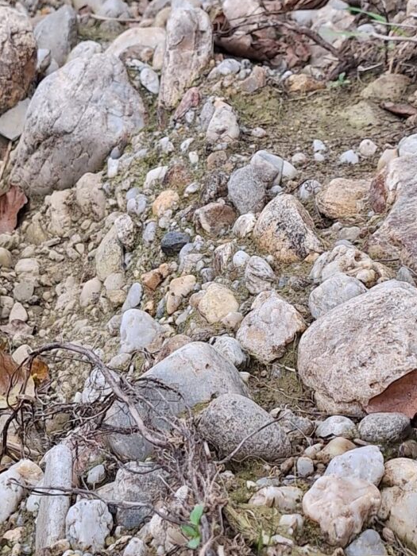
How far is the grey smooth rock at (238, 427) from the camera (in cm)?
60.1
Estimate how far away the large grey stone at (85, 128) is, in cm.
97.6
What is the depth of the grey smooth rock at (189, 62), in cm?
98.0
